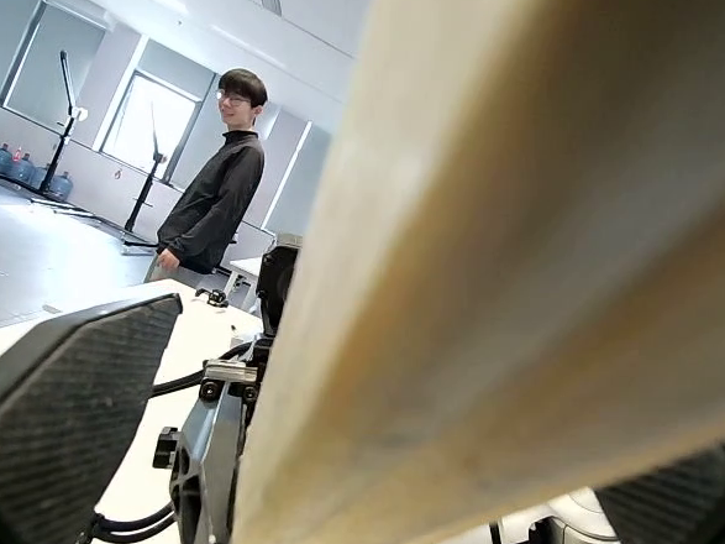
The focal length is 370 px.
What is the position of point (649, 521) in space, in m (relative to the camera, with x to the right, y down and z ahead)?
(0.052, 0.045, 0.066)

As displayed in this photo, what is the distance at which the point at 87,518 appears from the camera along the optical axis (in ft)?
0.248

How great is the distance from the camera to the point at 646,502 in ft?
0.210

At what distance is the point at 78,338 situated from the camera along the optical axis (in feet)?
0.233

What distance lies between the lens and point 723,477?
64 millimetres

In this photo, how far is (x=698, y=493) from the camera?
2.65 inches

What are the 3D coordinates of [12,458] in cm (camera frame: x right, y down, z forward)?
(-7.3, 3.9, 7.5)

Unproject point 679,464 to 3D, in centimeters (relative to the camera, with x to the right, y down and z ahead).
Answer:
(5.2, 3.1, 6.0)

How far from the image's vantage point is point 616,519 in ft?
0.218

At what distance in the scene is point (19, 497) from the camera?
0.245 feet

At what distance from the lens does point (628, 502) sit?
0.066 m

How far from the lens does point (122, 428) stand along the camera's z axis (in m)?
0.080
